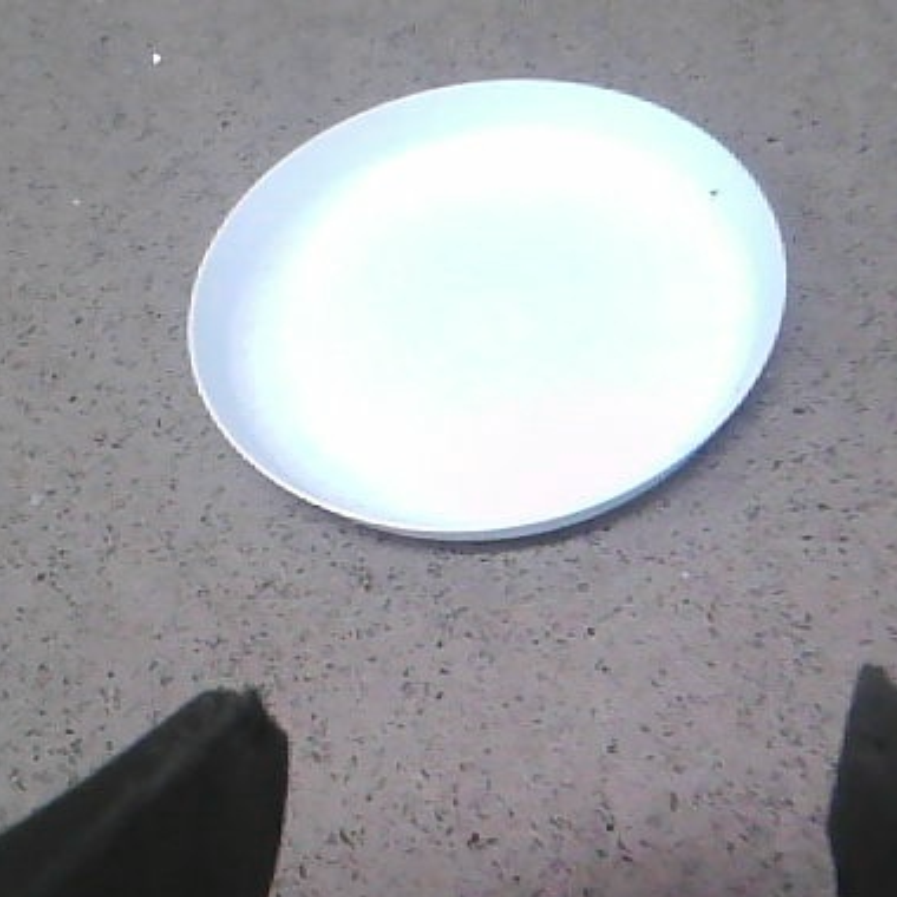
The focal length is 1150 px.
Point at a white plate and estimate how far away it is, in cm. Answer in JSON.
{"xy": [480, 312], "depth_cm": 38.2}
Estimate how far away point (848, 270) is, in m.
0.374
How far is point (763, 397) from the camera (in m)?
0.351
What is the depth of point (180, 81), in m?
0.466
